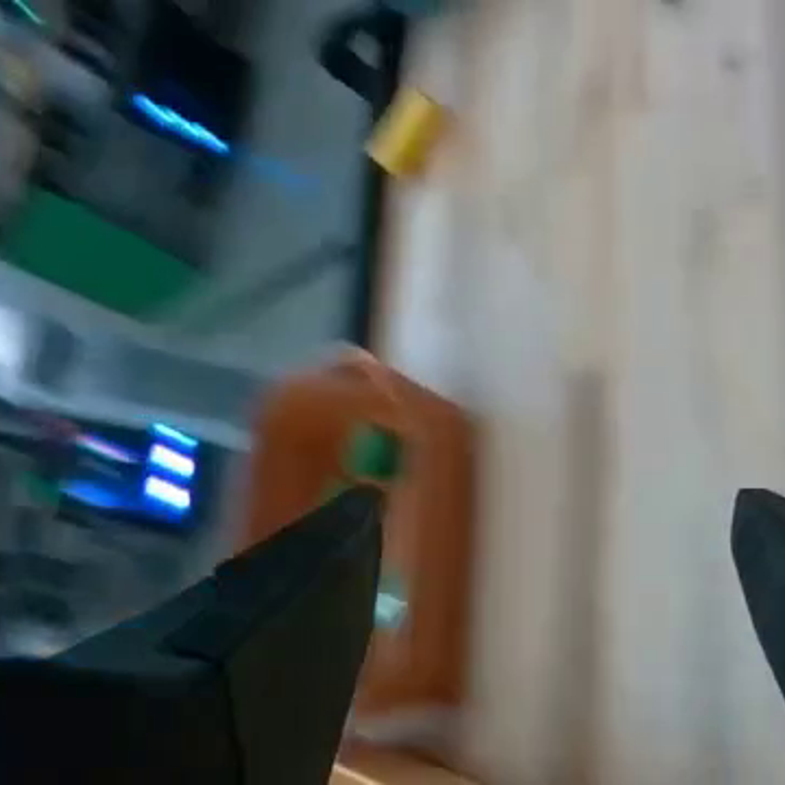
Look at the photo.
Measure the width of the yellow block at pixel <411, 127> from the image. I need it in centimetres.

Best guess: 4.2cm.

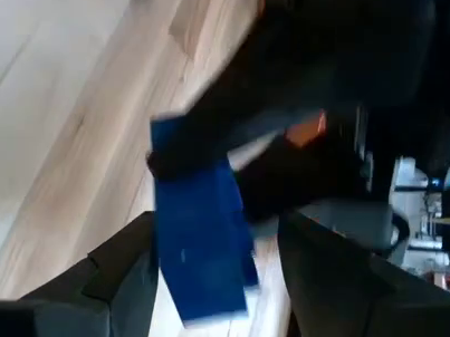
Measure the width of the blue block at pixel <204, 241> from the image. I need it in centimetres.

Best guess: 2.5cm.

